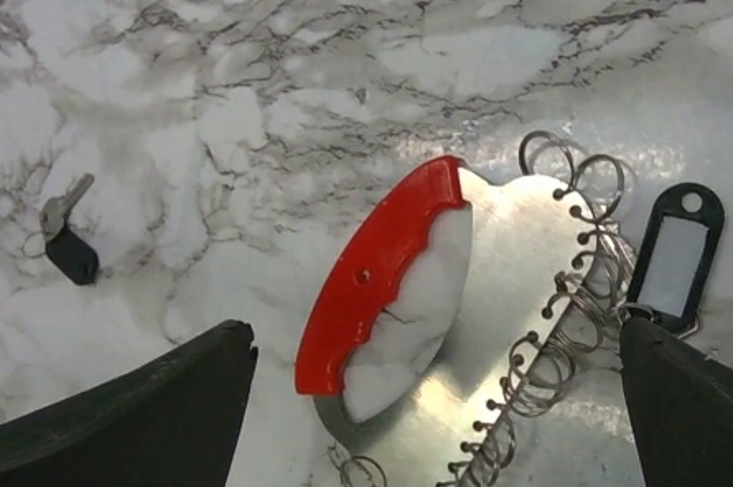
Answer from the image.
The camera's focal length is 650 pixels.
If I crop the image to keep only what lies left of the gripper, will the silver key at pixel (56, 208) still be in the crop?
=> yes
Scanning the image from left to right, is the black tag at pixel (687, 219) passed before the silver key at pixel (56, 208)?
=> no
If an editor dragged the two together until they overlapped, respecting occlusion by depth, which of the silver key at pixel (56, 208) or the black tag at pixel (687, 219) would get covered?
=> the silver key
Would the black tag at pixel (687, 219) be cut away before the middle if you cropped the photo bit by bit from its left side?
=> no
